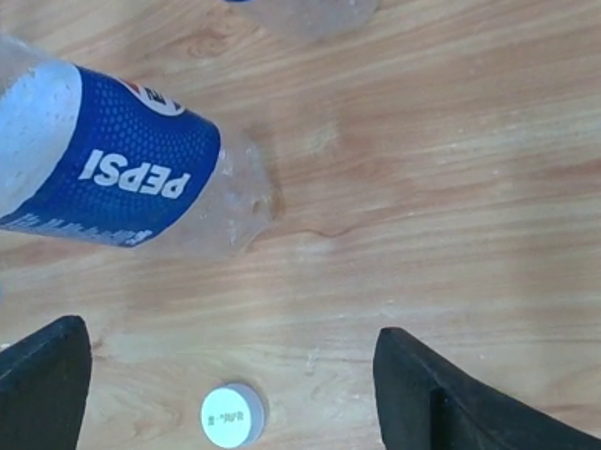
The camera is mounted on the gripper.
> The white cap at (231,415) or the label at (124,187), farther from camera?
Looks like the white cap.
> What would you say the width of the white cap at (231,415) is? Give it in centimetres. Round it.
roughly 3 centimetres
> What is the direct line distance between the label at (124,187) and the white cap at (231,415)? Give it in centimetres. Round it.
My estimate is 13 centimetres.
